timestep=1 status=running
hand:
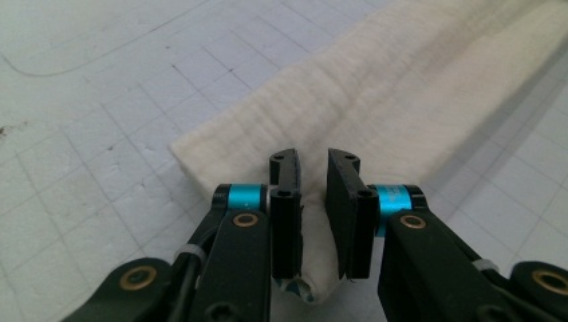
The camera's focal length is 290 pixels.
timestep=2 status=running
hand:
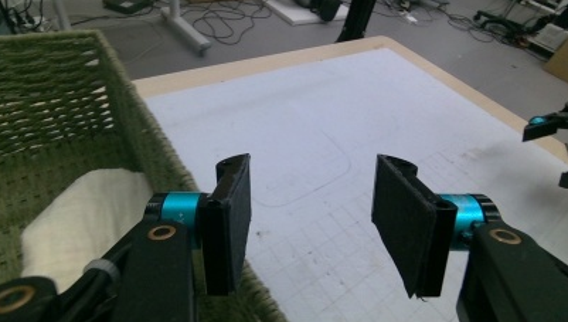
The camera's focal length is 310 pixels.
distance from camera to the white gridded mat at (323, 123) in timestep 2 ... 0.437 m
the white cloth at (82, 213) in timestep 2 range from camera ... 0.218 m
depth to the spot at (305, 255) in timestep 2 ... 0.286 m
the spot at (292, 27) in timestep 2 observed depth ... 2.231 m
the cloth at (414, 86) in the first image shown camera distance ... 0.132 m
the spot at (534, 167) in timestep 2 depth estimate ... 0.463 m
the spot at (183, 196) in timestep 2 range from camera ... 0.081 m
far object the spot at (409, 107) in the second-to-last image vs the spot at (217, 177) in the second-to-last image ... the spot at (409, 107) in the second-to-last image
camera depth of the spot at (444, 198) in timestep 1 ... 0.113 m
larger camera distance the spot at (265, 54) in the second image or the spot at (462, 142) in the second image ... the spot at (265, 54) in the second image
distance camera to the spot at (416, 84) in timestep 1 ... 0.134 m
